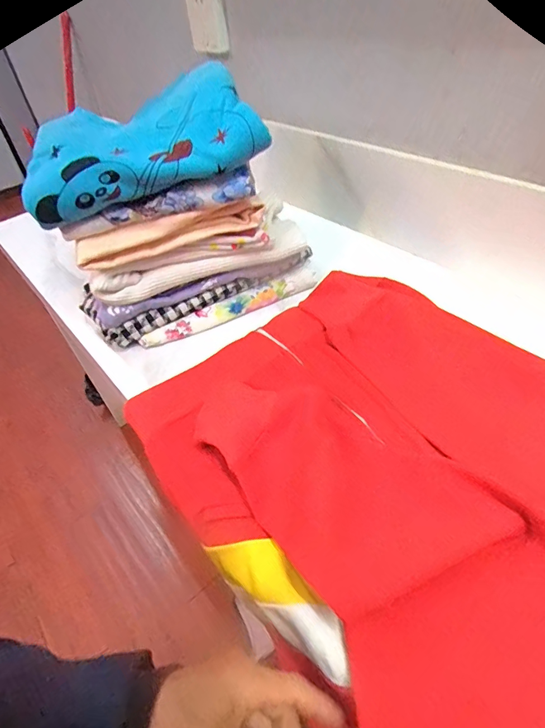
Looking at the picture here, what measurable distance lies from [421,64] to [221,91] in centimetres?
27.2

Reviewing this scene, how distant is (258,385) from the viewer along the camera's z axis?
17.86 inches

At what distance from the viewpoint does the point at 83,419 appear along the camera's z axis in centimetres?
133.2

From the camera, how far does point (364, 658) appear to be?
0.286 metres

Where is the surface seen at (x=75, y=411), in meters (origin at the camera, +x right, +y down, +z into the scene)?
(-0.639, 0.155, 1.312)

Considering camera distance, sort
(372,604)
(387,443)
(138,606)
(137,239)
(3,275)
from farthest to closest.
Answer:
(138,606), (3,275), (137,239), (387,443), (372,604)

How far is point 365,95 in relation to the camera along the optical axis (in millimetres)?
604

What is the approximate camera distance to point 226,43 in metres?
0.686

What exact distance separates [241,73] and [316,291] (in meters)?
0.482

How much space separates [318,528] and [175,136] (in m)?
0.413

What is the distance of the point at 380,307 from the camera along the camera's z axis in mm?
530

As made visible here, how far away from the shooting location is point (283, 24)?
0.602 meters

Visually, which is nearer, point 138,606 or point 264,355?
point 264,355

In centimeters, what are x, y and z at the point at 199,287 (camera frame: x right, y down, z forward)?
(-9.8, -10.2, 54.2)

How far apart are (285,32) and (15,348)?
994mm

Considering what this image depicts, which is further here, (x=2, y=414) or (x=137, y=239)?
(x=2, y=414)

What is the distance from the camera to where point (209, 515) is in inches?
15.03

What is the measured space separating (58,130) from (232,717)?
1.818 feet

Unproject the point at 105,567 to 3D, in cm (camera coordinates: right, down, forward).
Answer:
(-43.6, 53.3, 105.8)

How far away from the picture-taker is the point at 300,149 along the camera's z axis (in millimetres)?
696

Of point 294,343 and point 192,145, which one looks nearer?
point 192,145

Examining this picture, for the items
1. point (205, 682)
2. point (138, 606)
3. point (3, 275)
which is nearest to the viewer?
point (205, 682)

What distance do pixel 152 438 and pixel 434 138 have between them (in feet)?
1.732
